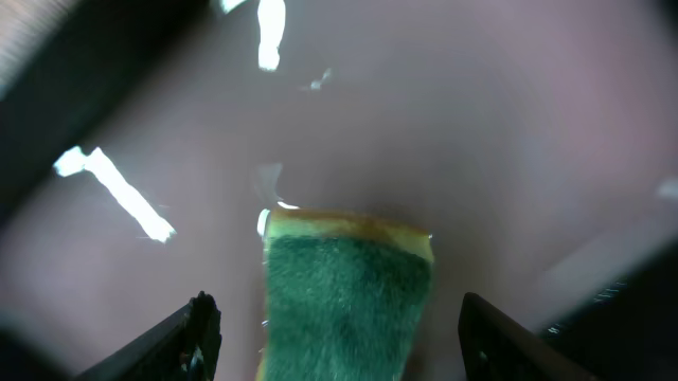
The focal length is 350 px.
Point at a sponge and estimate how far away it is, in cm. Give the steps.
Pixel: (350, 262)
Endpoints: (267, 294), (424, 302)
Span in the image = sqrt((424 - 267)^2 + (302 - 294)^2) = 157 px
Physical span: about 5.0 cm
Depth = focal length * physical span / span in the image = 350 * 5.0 / 157 = 11.1 cm
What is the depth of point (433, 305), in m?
0.138
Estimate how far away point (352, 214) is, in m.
0.128
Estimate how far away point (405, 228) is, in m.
0.128
